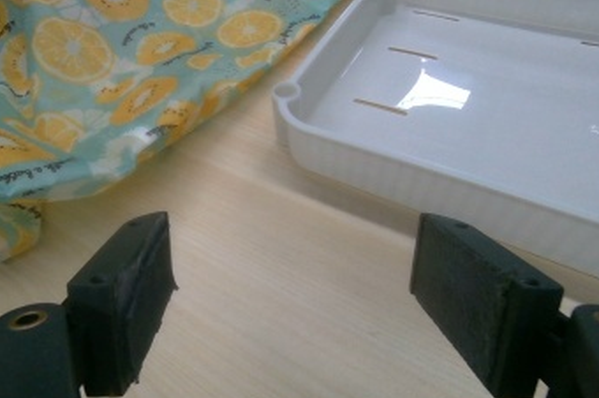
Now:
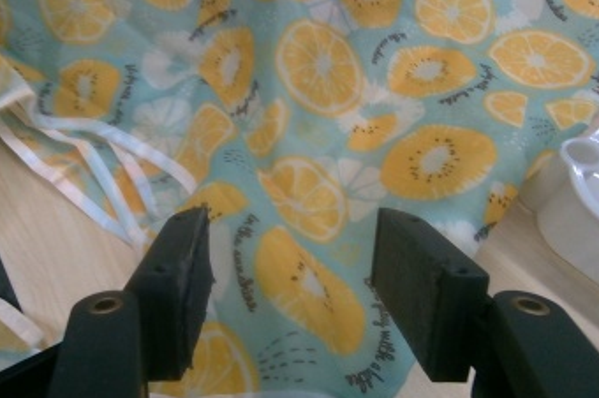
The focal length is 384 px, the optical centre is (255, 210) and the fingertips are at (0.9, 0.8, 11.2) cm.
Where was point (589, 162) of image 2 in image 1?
[288, 95]
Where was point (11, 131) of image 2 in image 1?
out of view
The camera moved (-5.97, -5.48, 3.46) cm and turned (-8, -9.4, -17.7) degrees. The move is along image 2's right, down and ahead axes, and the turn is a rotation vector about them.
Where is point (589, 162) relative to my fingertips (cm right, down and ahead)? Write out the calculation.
In image 1: (288, 95)
Lens distortion: small
Corrected for the turn = (288, 95) rotated by (8, 9.4, 17.7) degrees = (401, 56)
Parallax in x = 401 − 589 = -188 px
Pixels from centre = 401 − 255 = 146 px
Depth = (focal length × move right − pixels from centre × move ahead) ÷ parallax = (384 × (-5.97) − 146 × 3.46) ÷ (-188) = (-2292.48 − 505.16) ÷ (-188) = -2797.64 ÷ (-188) = 14.9 cm
Right of the camera = (x − centre x) × depth ÷ focal length = (589 − 255) × 14.9 ÷ 384 = 13.0 cm
Down from the camera = (y − centre y) × depth ÷ focal length = (162 − 210) × 14.9 ÷ 384 = -1.9 cm
From the fingertips = (right, down, depth) − fingertips = (13.0, -1.9, 14.9) − (0.9, 0.8, 11.2) = (12.1, -2.7, 3.7) cm
If I closed now, would that point be between the fingertips? no
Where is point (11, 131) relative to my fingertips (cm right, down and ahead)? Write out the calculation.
In image 1: out of view, so can't triangulate
Depth by eye ≈ 22.1 cm
Right of the camera ≈ -14.2 cm
Down from the camera ≈ -4.6 cm
From the fingertips = (right, down, depth) − fingertips = (-14.2, -4.6, 22.1) − (0.9, 0.8, 11.2) = (-15.1, -5.4, 10.9) cm
If I closed now, would that point be between the fingertips? no
